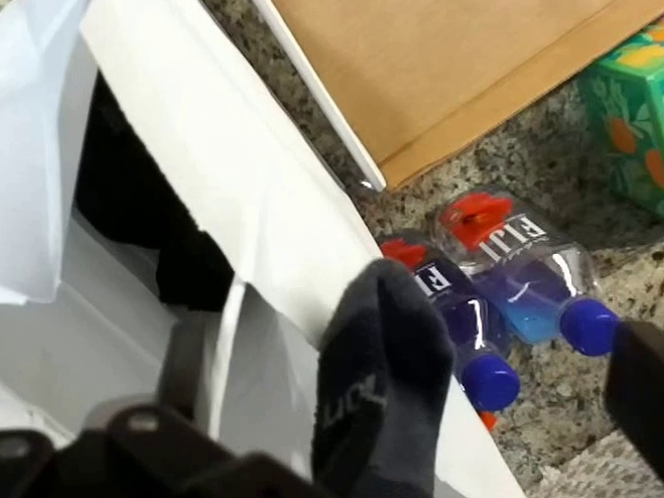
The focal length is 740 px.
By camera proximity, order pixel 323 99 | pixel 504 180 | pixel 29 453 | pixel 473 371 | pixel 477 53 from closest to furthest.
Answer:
pixel 29 453 → pixel 473 371 → pixel 323 99 → pixel 477 53 → pixel 504 180

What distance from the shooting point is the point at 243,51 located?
493mm

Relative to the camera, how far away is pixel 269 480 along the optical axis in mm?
93

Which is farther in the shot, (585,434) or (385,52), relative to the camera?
(585,434)

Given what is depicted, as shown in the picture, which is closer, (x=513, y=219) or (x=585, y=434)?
(x=513, y=219)

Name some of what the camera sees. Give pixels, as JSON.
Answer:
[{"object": "sock", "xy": [382, 349]}]

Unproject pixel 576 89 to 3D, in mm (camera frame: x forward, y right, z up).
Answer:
(572, 181, 119)

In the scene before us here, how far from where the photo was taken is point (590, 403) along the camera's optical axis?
549 mm

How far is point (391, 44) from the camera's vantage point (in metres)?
0.517

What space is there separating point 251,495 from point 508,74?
49.8 centimetres

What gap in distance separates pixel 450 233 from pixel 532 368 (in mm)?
110

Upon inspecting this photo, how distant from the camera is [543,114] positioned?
22.59 inches

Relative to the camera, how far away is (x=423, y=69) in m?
0.529

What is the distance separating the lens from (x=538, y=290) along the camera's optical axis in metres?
0.472

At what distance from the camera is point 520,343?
51.3 cm

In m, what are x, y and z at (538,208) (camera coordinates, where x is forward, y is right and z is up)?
(0.605, 0.163, 0.032)

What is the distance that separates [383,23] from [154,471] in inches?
17.79

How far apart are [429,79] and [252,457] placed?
1.529 ft
